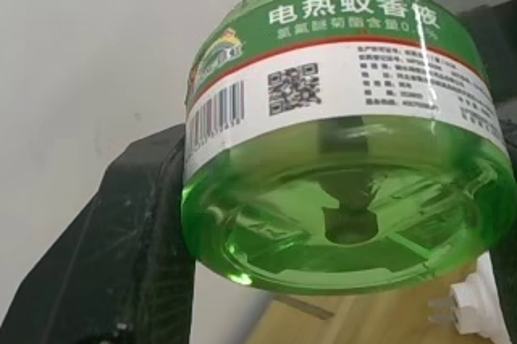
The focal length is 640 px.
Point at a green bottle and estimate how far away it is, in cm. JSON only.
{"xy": [343, 138], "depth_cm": 6.6}
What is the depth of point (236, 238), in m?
0.08
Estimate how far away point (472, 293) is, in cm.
37.7
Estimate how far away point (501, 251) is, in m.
0.09
